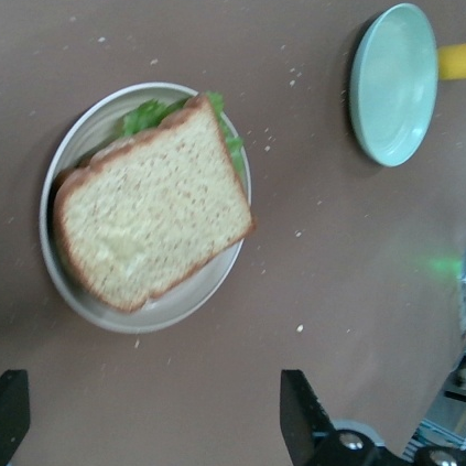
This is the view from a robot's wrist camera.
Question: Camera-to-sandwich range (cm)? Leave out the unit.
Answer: 28.9

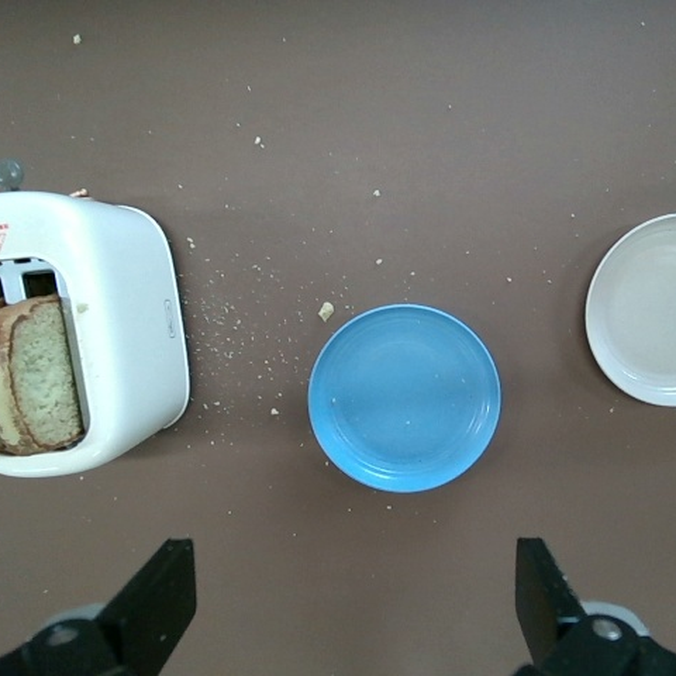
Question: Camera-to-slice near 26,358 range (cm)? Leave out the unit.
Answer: 37.3

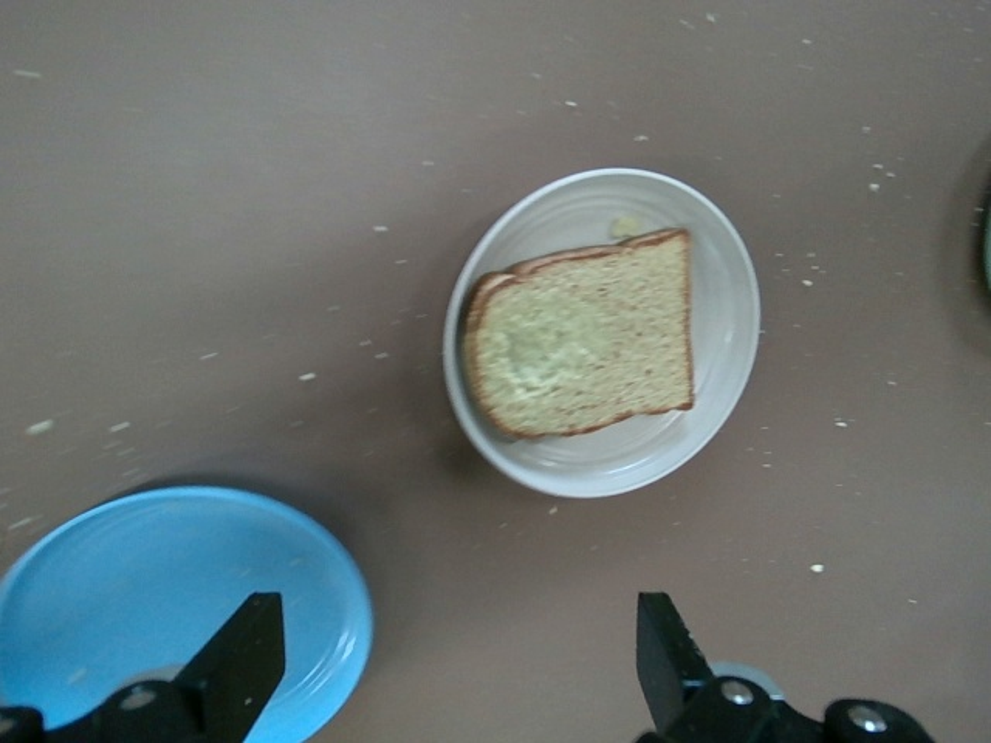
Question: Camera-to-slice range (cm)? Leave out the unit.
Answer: 35.5

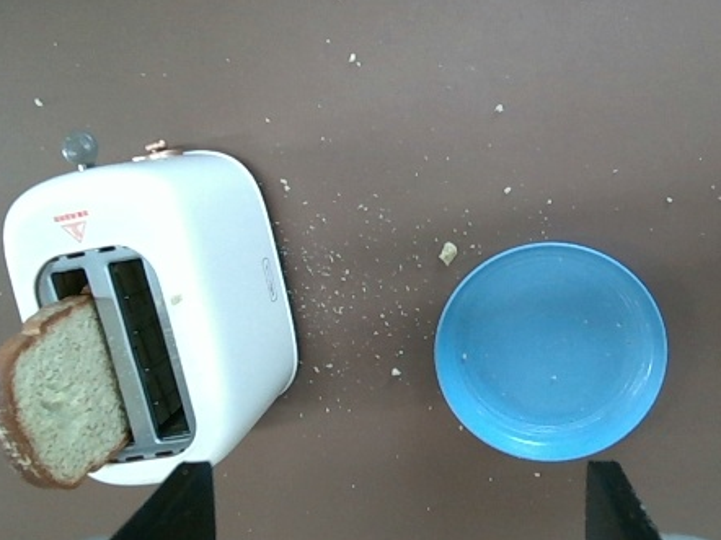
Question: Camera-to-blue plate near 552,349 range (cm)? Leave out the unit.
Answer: 55.9

